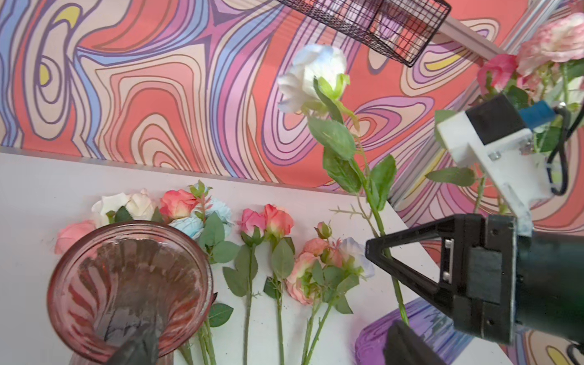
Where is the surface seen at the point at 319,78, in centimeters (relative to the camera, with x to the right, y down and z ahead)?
(2.5, -9.2, 26.6)

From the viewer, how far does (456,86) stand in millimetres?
777

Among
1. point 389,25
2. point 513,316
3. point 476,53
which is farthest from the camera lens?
point 476,53

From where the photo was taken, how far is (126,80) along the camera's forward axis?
490 mm

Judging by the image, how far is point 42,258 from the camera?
1.168ft

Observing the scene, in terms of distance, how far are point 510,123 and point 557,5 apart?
72.9 centimetres

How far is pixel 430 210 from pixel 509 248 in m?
0.77

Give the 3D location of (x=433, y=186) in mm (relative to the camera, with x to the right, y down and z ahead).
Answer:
(416, 10, 873)

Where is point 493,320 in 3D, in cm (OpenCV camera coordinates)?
(11.0, 7.1, 16.6)

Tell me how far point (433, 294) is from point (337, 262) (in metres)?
0.34

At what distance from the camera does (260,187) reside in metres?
0.69

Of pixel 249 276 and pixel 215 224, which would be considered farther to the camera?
pixel 249 276

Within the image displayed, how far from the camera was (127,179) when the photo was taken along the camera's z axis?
52.3cm

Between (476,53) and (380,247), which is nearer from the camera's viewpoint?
(380,247)

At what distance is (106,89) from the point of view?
48.4 cm

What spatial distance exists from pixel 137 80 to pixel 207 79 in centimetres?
12.9

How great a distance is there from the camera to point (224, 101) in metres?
0.58

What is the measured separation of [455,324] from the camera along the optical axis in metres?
0.18

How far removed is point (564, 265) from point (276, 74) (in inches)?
20.73

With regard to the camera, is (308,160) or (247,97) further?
(308,160)

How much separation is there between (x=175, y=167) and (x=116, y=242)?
454 millimetres

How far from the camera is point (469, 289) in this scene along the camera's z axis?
0.17 m

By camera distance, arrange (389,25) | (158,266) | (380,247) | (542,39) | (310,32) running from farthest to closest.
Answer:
(389,25) → (310,32) → (542,39) → (380,247) → (158,266)
